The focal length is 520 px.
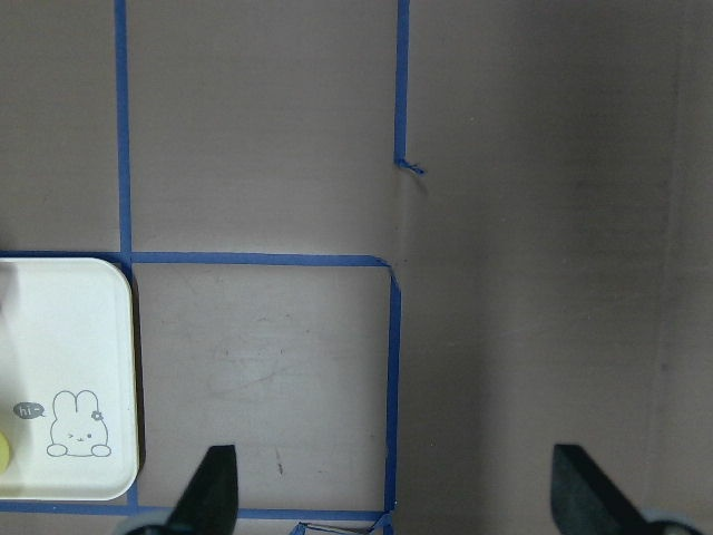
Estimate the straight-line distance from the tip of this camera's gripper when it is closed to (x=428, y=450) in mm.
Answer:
340

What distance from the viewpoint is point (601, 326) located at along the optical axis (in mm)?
464

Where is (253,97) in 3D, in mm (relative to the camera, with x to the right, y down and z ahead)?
(-91, -148, 445)

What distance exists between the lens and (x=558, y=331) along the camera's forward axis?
46.5cm

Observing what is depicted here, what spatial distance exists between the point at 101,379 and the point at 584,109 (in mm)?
490

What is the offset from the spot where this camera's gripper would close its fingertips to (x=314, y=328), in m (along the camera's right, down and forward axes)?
(-0.053, -0.005, 0.306)

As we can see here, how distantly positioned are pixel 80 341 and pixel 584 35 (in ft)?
1.70

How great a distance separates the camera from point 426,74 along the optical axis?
442mm

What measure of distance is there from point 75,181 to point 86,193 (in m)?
0.01

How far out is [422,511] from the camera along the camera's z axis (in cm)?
48.3

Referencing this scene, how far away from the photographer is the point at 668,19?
1.432 feet

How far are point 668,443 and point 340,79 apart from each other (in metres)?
0.44

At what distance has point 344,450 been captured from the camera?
478mm

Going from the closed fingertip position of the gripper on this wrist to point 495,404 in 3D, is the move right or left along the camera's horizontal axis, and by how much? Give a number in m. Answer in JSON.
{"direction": "right", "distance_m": 0.112}

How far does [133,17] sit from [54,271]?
0.23 m

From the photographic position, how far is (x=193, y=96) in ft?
1.46

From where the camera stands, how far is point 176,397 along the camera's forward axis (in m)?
0.47

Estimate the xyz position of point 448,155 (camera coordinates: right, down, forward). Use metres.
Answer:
(0.077, -0.099, 0.449)

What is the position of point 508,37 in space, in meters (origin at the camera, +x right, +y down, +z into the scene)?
(0.127, -0.197, 0.438)

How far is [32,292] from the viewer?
0.46 m

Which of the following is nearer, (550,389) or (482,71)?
(482,71)

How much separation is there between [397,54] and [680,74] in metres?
0.24

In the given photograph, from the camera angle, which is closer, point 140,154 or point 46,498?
point 140,154

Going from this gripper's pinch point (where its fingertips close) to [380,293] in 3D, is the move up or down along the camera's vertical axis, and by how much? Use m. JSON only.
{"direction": "up", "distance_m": 0.036}
